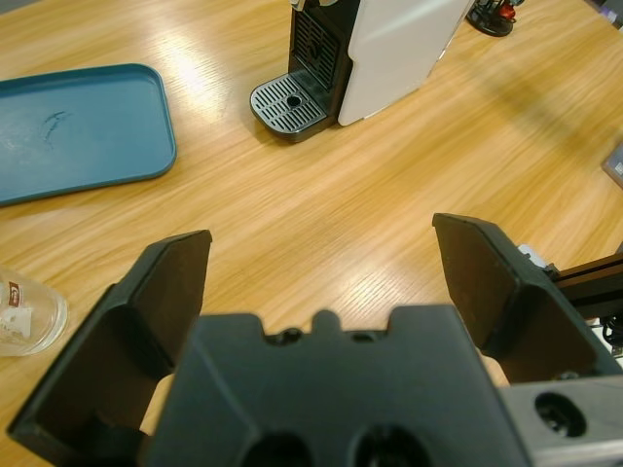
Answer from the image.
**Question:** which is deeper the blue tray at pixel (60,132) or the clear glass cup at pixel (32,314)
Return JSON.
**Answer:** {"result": "blue tray"}

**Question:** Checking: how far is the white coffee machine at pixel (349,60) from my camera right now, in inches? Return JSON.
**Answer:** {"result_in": 12}

